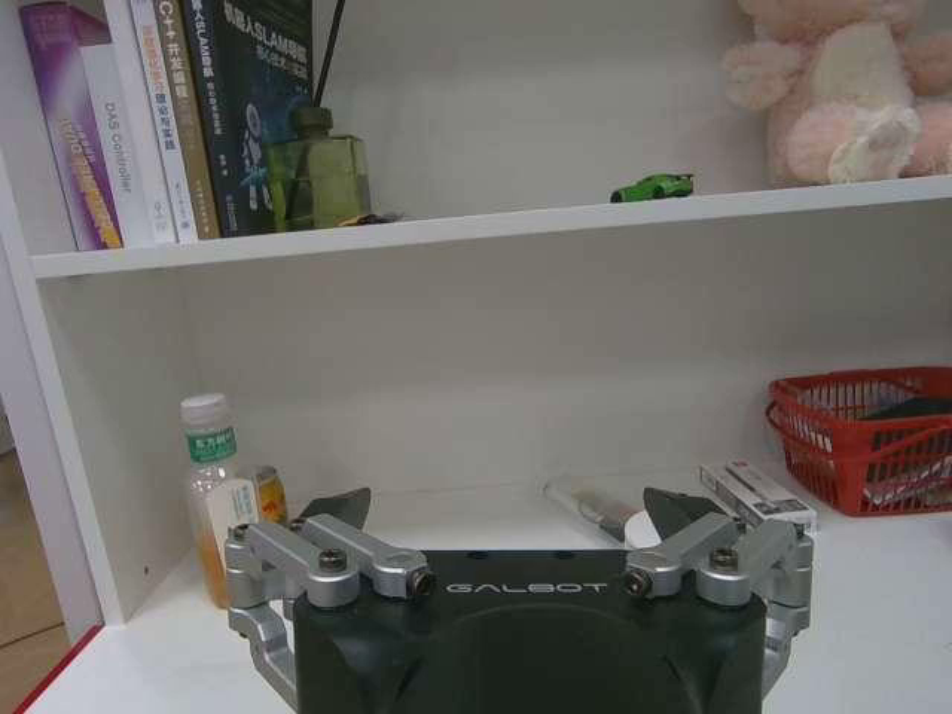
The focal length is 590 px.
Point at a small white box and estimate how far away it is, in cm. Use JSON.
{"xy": [759, 499], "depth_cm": 63.4}
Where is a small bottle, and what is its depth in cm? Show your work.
Pixel: (223, 499)
Edges: (188, 503), (256, 497)
Size in the image = sqrt((256 - 188)^2 + (503 - 497)^2) = 68 px
Real size ≈ 6.0 cm
Depth = focal length * real size / size in the image = 590 * 6.0 / 68 = 52.1 cm
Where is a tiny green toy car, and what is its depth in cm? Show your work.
Pixel: (656, 186)
Edges: (617, 190), (692, 183)
Size in the image = sqrt((692 - 617)^2 + (190 - 183)^2) = 75 px
Real size ≈ 7.2 cm
Depth = focal length * real size / size in the image = 590 * 7.2 / 75 = 56.6 cm
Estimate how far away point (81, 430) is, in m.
0.514
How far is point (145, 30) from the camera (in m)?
0.482
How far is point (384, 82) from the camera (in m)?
0.666
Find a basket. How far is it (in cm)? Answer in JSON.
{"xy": [887, 467], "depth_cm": 59.7}
